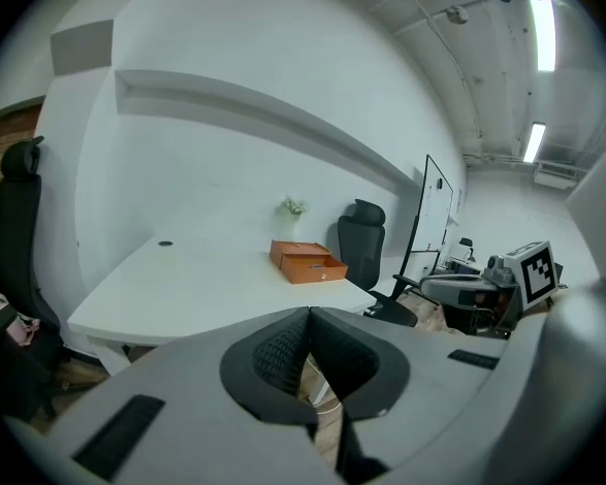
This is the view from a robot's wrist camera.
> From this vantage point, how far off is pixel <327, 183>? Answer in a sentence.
Pixel <327, 183> sits 93.5cm from the camera.
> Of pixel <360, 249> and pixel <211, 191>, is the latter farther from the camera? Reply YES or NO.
NO
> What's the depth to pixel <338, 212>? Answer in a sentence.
The distance from the camera to pixel <338, 212> comes out to 105.0cm.
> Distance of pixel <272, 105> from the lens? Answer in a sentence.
Seen from the camera, pixel <272, 105> lies at a depth of 56.0cm.
